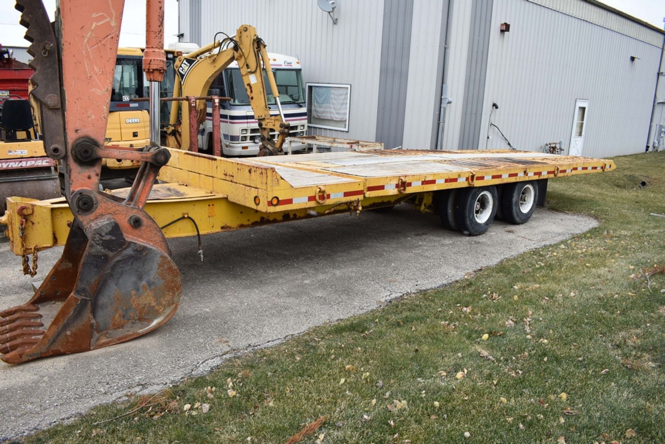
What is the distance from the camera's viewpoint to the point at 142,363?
430 cm

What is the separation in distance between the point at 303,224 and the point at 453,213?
2.40 metres

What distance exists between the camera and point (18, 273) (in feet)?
20.5

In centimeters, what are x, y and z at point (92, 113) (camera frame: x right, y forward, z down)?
(-185, 427, -84)

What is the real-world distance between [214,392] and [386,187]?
354cm

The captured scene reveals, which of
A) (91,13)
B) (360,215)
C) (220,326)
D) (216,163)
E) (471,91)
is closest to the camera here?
(91,13)

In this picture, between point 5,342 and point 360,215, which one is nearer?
point 5,342

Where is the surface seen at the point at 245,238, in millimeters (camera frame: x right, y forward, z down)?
(-1262, 8031, 234)

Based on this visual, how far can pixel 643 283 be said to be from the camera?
6242 mm

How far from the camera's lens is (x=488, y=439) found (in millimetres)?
3438

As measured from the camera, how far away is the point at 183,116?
38.7ft

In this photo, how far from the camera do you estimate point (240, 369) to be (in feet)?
13.8

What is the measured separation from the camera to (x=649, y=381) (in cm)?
415

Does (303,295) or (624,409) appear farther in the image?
(303,295)

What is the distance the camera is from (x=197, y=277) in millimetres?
6289

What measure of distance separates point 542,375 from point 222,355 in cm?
251

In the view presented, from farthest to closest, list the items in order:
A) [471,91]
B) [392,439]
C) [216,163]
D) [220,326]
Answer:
[471,91] → [216,163] → [220,326] → [392,439]

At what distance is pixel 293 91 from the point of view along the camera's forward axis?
48.5ft

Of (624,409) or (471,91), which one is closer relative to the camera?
(624,409)

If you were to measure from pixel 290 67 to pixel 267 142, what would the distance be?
504 centimetres

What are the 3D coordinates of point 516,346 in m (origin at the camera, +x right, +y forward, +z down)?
(1.56, 4.66, 1.05)

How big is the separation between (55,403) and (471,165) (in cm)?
680

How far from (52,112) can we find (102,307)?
1.55 meters
